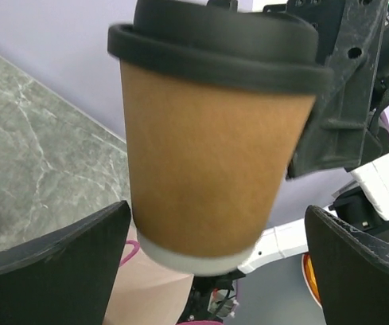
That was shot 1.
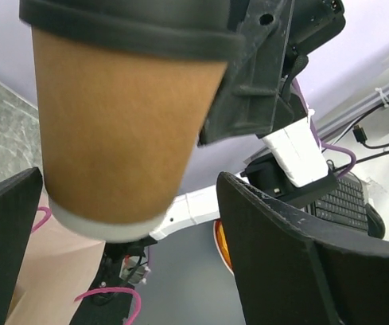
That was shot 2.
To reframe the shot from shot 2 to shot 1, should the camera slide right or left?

Left

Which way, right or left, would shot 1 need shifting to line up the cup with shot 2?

Left

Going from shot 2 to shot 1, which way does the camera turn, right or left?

Left

